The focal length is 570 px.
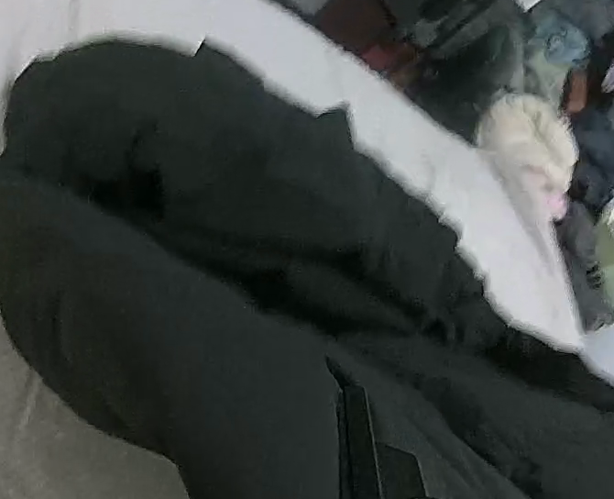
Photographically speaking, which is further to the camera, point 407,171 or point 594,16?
point 594,16

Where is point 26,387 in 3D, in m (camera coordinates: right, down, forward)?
(-0.177, 0.086, 0.317)

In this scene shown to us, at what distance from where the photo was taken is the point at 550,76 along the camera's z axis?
2064 mm

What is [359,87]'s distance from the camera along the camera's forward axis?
98.7 centimetres

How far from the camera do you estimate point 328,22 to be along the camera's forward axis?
2.40 metres

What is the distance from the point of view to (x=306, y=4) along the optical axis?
8.187 feet

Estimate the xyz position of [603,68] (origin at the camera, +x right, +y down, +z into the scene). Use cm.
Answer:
(114.6, -71.0, 190.8)

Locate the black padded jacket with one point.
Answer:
(244, 296)

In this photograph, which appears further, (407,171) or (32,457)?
(407,171)

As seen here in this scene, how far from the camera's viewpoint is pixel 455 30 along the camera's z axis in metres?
1.97

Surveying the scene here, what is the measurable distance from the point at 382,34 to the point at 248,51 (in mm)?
1460

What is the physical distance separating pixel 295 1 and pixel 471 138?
1.05 meters

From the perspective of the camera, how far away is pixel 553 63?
2.06 metres

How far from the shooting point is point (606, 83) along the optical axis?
5.949ft

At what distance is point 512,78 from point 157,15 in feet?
5.88

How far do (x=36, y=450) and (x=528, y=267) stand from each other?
104.3 cm

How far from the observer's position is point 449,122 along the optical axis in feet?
7.13

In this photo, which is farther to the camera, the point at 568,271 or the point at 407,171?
the point at 568,271
